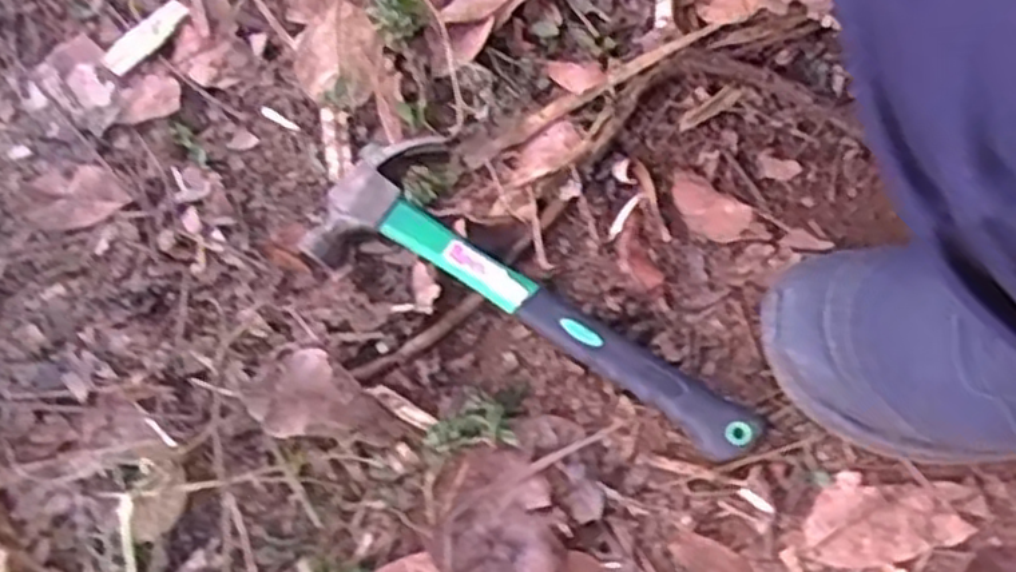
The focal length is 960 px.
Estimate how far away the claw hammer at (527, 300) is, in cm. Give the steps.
Edges: (326, 205), (763, 424)
Real size across the line of sight ≈ 26.4 cm
Size in the image = √((763 - 326)² + (424 - 205)²) = 489 px
Depth = focal length · real size / size in the image = 960 · 26.4 / 489 = 51.8 cm
